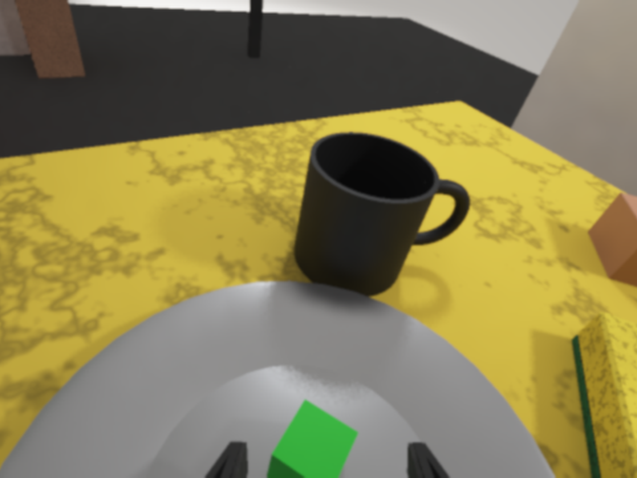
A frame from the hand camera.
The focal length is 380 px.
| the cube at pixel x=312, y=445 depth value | 14.9cm. |
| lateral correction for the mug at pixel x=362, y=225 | Right: 1.9cm. |
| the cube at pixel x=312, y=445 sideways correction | Left: 0.6cm. |
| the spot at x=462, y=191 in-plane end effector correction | Right: 8.6cm, then up: 9.4cm. |
